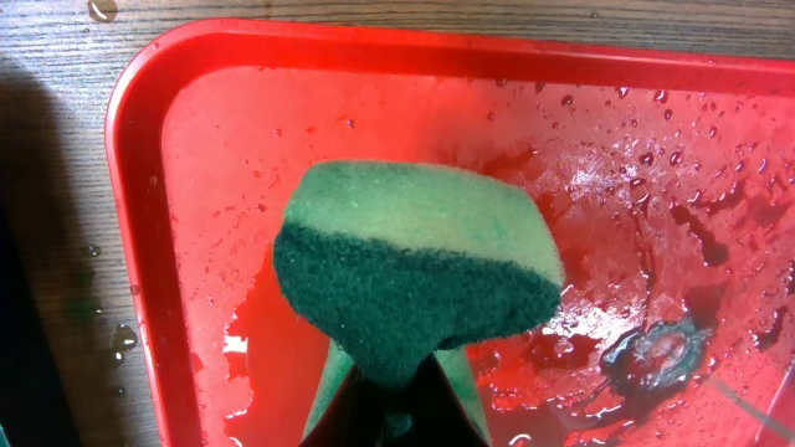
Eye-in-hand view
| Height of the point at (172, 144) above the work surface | 0 inches. |
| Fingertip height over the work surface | 4 inches. |
